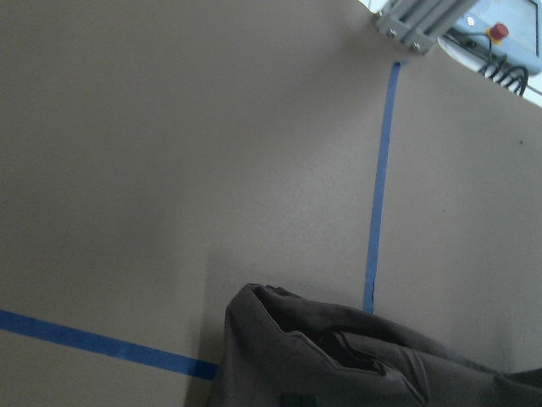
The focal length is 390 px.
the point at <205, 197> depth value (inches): 11.6
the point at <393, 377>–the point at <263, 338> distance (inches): 3.7
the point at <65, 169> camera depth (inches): 10.4
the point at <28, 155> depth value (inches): 10.2
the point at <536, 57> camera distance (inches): 27.0
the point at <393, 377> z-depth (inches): 10.6
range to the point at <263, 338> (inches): 10.2
